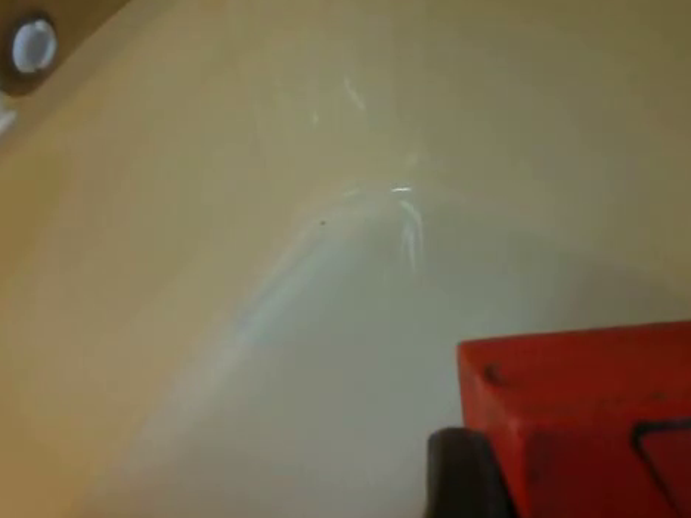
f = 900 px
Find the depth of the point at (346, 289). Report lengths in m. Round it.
0.34 m
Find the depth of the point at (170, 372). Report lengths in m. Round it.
0.31 m
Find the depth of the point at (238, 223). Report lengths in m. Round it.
0.32 m
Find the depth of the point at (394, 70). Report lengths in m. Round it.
0.32 m
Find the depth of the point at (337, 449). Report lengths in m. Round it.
0.30 m
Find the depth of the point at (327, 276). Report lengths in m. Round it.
0.34 m
